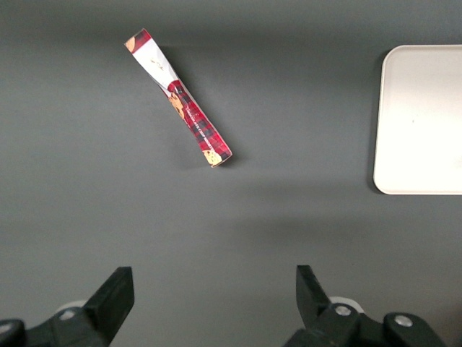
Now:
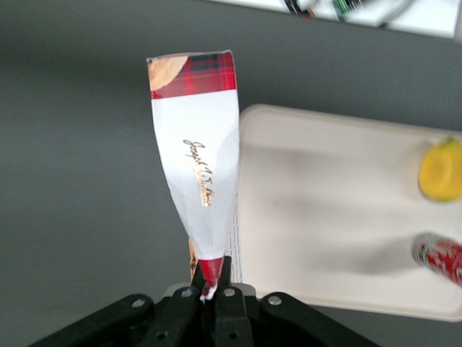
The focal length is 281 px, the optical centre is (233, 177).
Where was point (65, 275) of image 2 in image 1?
[259, 194]
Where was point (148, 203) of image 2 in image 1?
[316, 132]
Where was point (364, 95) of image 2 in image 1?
out of view
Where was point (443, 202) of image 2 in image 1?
out of view
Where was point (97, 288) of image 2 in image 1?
[283, 200]
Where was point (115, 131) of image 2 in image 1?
[286, 80]
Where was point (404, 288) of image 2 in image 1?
out of view
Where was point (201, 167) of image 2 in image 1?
out of view
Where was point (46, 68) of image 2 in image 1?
[230, 37]
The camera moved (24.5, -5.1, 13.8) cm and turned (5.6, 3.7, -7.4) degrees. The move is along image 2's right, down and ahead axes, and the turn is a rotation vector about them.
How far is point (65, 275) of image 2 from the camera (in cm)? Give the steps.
In image 1: (259, 194)
Lens distortion: small
Without the rotation = (259, 194) rotated by (-5.6, -3.7, 7.4) degrees = (237, 224)
Shift in x = 237 − 65 = 172 px
Pixels from centre = 237 − 233 = 4 px
Depth = (focal length × move right − pixels from centre × move ahead) ÷ shift = (281 × 24.5 − 4 × 13.8) ÷ 172 = (6884.5 − 55.2) ÷ 172 = 6829.3 ÷ 172 = 39.7 cm
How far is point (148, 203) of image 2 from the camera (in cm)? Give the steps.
In image 1: (316, 132)
Lens distortion: small
Without the rotation = (316, 132) rotated by (-5.6, -3.7, 7.4) degrees = (299, 170)
Shift in x = 299 − 148 = 151 px
Pixels from centre = 299 − 233 = 66 px
Depth = (focal length × move right − pixels from centre × move ahead) ÷ shift = (281 × 24.5 − 66 × 13.8) ÷ 151 = (6884.5 − 910.8) ÷ 151 = 5973.7 ÷ 151 = 39.6 cm
